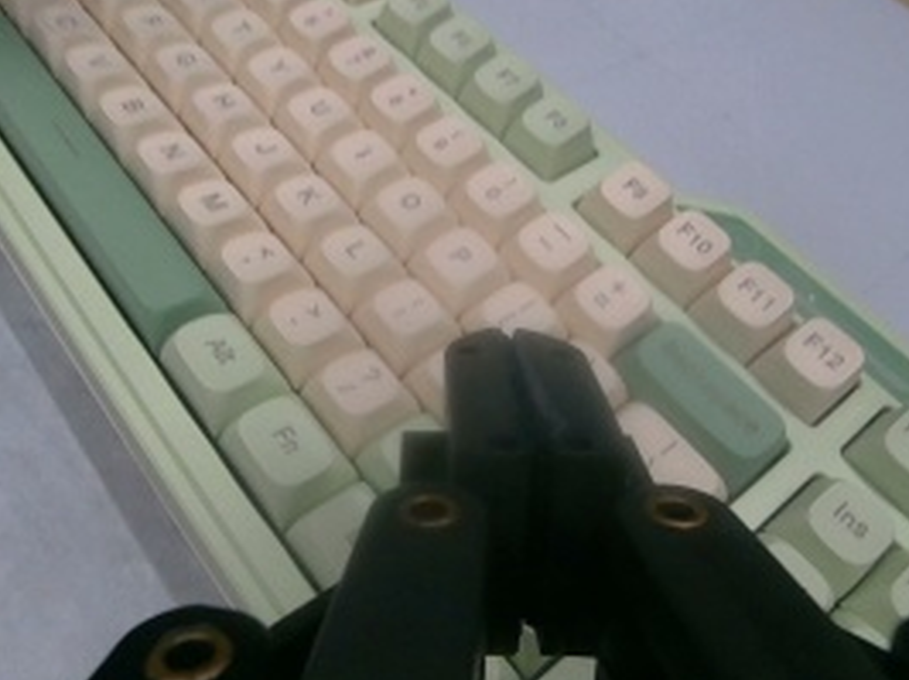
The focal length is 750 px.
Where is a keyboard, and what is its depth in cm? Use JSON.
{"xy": [295, 186], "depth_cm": 17.2}
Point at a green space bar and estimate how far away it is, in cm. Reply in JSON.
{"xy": [162, 295], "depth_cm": 15.1}
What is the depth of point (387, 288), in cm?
15.9
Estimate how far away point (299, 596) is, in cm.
12.8
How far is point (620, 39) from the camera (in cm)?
28.5
